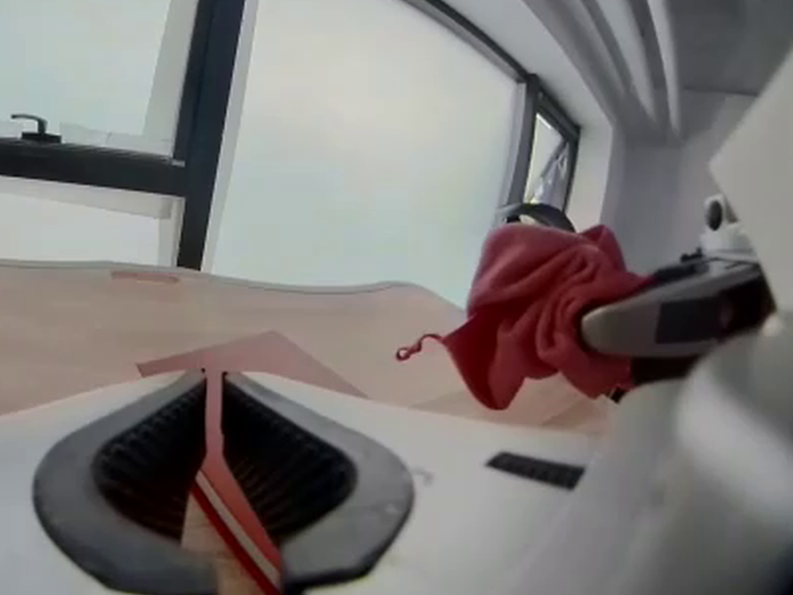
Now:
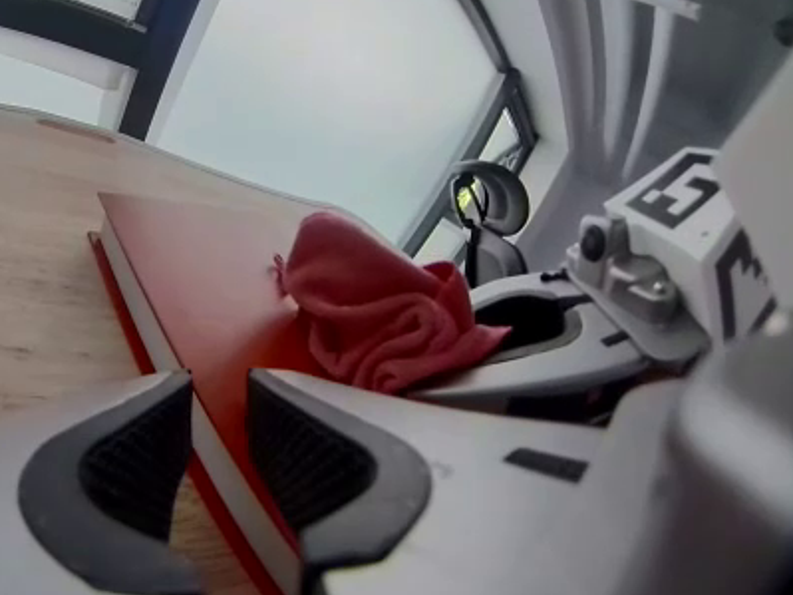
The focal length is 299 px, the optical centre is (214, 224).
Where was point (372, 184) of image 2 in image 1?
[430, 238]
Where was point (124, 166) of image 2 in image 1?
[193, 303]
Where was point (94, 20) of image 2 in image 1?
[138, 164]
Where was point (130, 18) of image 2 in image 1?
[169, 156]
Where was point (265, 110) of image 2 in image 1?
[306, 201]
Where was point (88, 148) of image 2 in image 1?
[159, 292]
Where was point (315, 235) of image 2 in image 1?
moved
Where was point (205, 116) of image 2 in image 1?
[253, 221]
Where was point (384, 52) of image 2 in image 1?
[402, 112]
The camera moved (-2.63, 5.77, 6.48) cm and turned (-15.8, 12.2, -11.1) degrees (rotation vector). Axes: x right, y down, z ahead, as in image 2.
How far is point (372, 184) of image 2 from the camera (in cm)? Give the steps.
In image 1: (430, 238)
Lens distortion: too large to triangulate
Estimated depth ≈ 124.8 cm
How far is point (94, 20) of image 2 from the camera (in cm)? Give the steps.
In image 1: (138, 164)
Lens distortion: too large to triangulate
Estimated depth ≈ 60.2 cm
